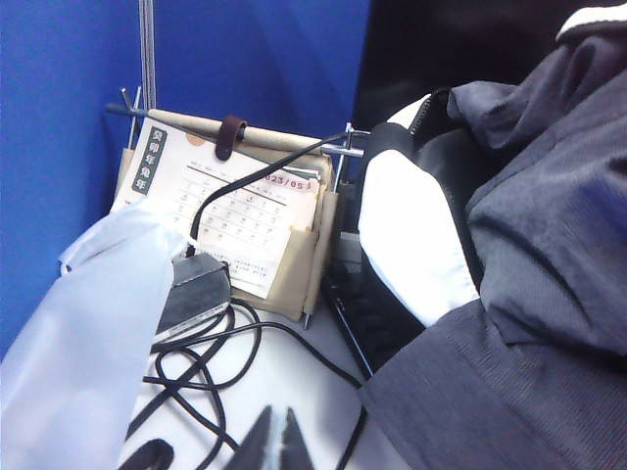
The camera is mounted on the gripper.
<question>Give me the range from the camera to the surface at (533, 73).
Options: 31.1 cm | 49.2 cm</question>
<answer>31.1 cm</answer>
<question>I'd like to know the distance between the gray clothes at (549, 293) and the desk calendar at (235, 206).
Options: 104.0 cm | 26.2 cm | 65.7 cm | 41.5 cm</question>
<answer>26.2 cm</answer>
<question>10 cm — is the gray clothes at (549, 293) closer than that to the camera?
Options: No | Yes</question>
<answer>No</answer>
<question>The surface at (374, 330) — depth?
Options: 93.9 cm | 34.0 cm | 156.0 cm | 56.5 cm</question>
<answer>34.0 cm</answer>
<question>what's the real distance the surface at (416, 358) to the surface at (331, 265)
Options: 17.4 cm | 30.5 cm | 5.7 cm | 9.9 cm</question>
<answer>17.4 cm</answer>
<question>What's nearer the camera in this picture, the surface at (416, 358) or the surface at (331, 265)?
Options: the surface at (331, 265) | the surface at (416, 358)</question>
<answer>the surface at (416, 358)</answer>
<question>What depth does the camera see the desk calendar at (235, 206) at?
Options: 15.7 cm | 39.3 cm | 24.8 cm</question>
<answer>39.3 cm</answer>
